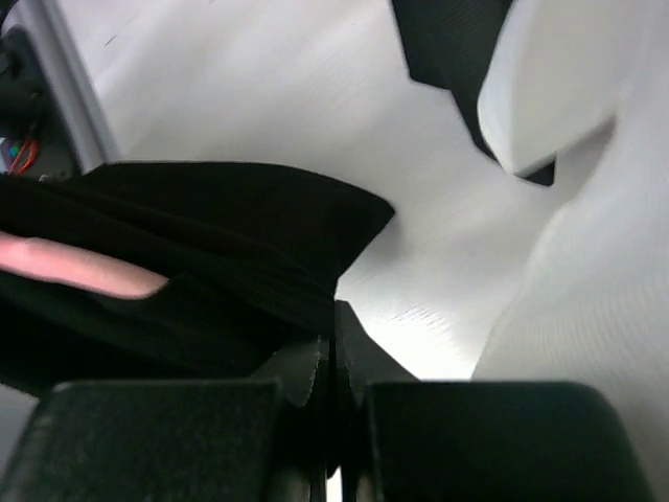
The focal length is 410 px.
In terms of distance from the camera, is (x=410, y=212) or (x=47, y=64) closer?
(x=410, y=212)

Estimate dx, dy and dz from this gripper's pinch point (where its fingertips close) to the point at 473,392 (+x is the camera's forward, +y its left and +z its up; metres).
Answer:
(-0.116, -0.013, 0.008)

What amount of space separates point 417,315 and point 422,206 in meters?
0.072

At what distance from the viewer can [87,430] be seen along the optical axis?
0.031 metres

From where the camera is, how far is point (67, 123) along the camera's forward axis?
41.0cm

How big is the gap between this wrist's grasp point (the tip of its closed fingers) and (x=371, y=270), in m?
0.138

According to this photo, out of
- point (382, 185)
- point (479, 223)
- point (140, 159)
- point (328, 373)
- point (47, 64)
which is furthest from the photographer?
point (47, 64)

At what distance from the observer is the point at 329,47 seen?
298 mm

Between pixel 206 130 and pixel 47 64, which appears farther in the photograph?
pixel 47 64

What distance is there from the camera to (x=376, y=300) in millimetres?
283

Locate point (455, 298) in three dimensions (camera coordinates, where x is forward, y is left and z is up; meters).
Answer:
(0.262, -0.075, -0.028)

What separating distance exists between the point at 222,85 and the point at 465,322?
267 mm

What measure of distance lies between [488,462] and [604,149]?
25.6cm

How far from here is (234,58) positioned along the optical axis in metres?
0.333

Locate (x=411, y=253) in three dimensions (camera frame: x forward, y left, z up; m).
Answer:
(0.274, -0.048, 0.001)

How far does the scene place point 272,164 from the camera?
0.965 ft

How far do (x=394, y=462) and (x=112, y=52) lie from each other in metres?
0.477

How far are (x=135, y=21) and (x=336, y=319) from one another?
0.402 meters

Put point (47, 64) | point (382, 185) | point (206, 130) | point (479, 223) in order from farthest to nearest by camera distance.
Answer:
point (47, 64), point (206, 130), point (382, 185), point (479, 223)

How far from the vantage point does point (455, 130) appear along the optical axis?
262mm

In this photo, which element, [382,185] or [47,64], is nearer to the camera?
[382,185]

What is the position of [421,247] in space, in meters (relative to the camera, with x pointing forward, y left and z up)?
(0.271, -0.055, 0.005)

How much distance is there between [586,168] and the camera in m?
0.233

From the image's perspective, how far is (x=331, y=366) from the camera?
89 mm

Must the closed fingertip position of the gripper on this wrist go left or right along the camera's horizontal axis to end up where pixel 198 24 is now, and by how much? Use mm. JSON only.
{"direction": "left", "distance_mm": 119}

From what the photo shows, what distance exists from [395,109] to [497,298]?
14.2 centimetres

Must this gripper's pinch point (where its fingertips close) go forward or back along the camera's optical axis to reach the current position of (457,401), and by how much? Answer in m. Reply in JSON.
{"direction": "back", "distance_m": 0.117}
